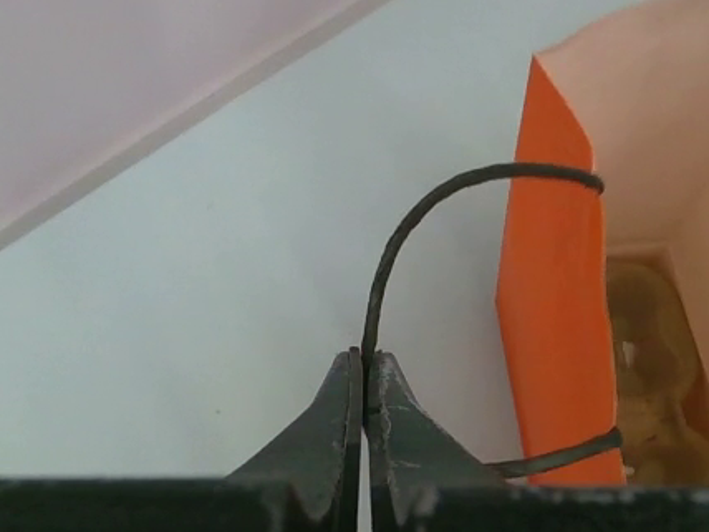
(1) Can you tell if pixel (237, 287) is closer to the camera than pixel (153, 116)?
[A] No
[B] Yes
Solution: [B]
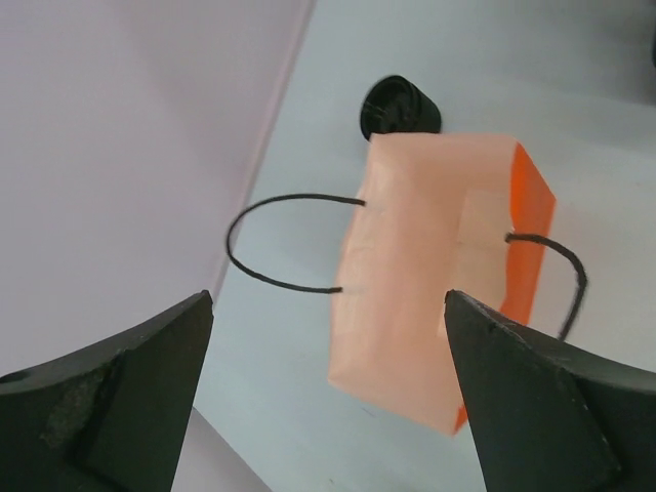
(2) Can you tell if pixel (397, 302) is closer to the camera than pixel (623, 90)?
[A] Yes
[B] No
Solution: [A]
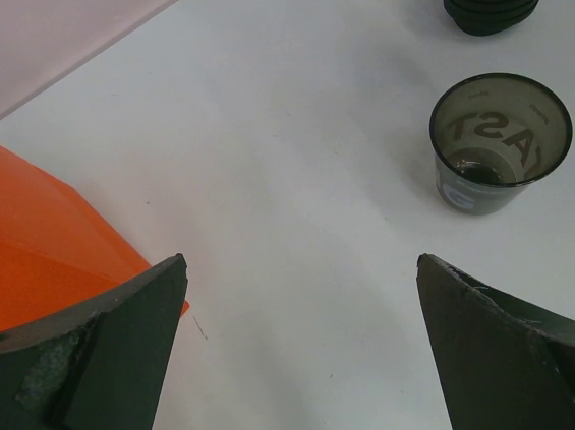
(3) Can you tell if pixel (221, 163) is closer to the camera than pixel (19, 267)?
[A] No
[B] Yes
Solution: [A]
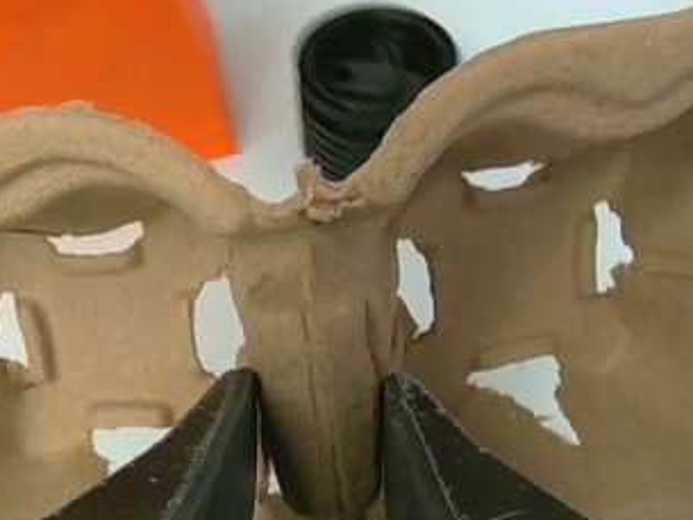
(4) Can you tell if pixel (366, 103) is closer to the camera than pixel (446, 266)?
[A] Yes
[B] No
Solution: [B]
